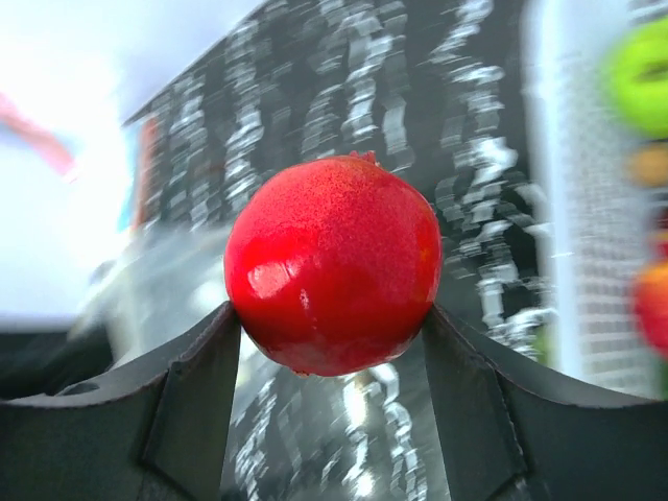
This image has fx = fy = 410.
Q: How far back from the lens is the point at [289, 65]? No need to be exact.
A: Close to 55 centimetres.
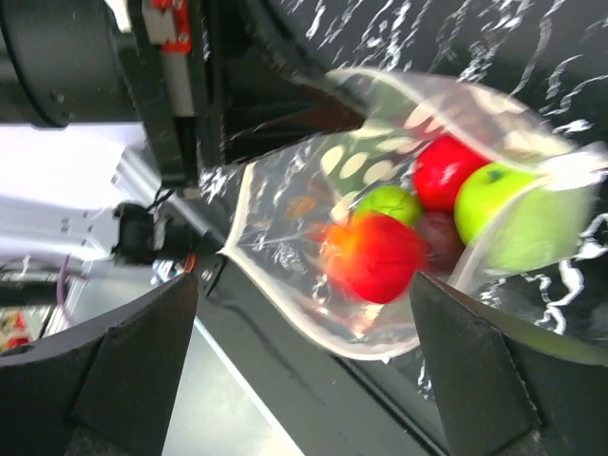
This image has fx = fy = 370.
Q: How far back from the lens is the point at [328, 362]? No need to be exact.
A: Close to 44 centimetres.
